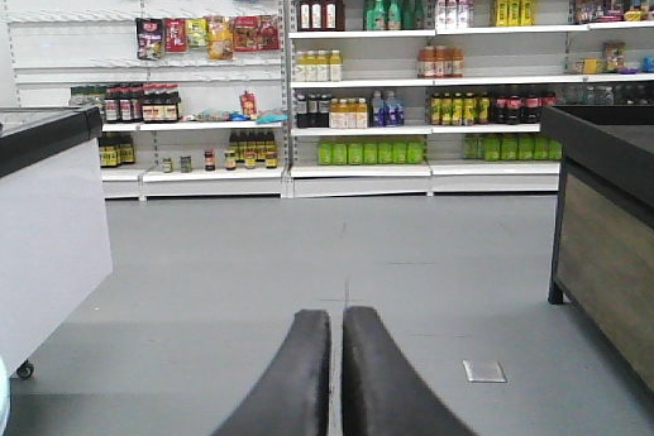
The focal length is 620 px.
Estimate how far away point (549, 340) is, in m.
2.12
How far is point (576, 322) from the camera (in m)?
2.23
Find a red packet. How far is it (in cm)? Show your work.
Position in the image: (173, 25)
Edges: (175, 19), (175, 52)
Apparent size = 52 − 19 = 33 px
True size ≈ 20.6 cm
Depth = focal length × true size / apparent size = 620 × 20.6 / 33 = 387.0 cm
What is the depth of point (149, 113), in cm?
394.9
